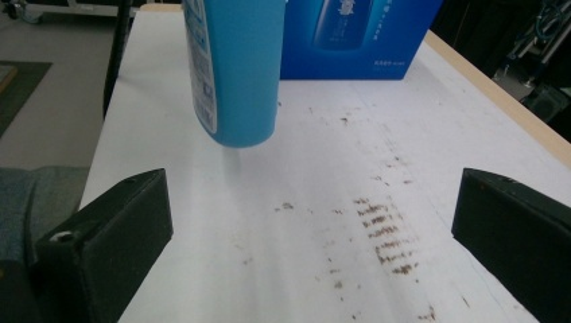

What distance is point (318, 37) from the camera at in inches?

14 inches

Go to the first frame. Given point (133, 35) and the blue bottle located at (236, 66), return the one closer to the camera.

The blue bottle located at (236, 66)

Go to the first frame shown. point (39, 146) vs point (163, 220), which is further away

Point (39, 146)

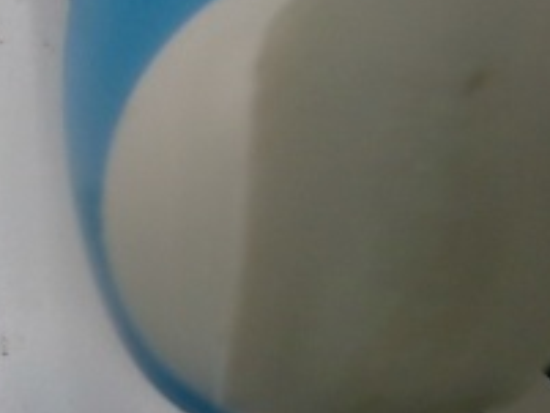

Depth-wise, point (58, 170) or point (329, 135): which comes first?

Point (329, 135)

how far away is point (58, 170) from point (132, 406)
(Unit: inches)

5 inches

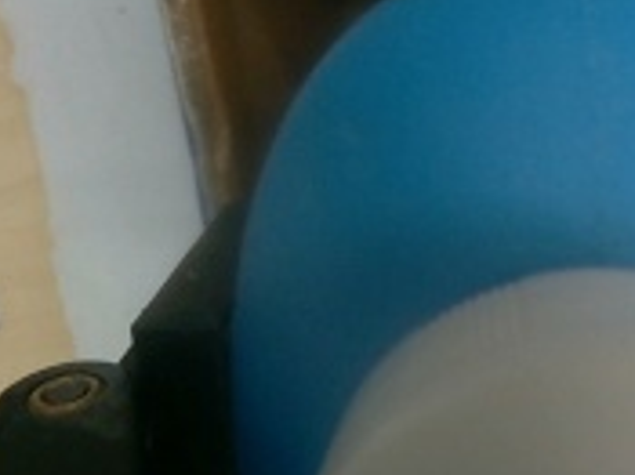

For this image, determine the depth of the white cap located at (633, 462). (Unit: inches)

2 inches

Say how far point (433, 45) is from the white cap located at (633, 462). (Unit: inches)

2 inches

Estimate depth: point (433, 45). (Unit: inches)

3 inches

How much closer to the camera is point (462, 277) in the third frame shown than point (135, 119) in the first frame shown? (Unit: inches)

9 inches

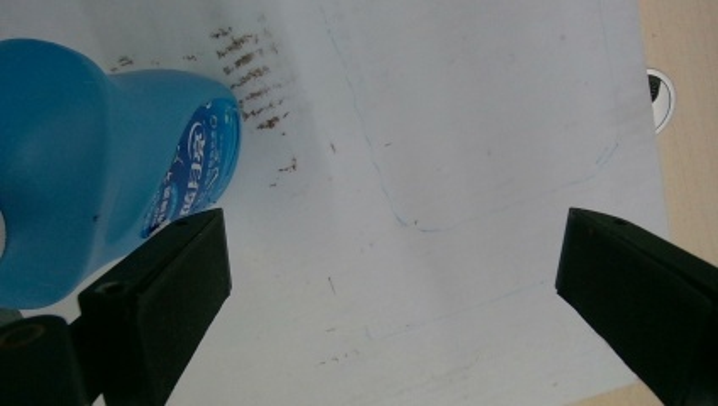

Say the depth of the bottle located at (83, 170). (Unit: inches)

4 inches

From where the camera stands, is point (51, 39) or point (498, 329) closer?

Point (51, 39)

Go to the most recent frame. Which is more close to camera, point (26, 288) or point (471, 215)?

Point (26, 288)

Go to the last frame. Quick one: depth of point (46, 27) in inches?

10 inches

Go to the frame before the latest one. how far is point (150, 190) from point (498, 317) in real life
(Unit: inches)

11 inches

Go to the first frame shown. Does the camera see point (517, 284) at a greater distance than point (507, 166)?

No

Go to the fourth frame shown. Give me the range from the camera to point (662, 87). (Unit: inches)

10 inches

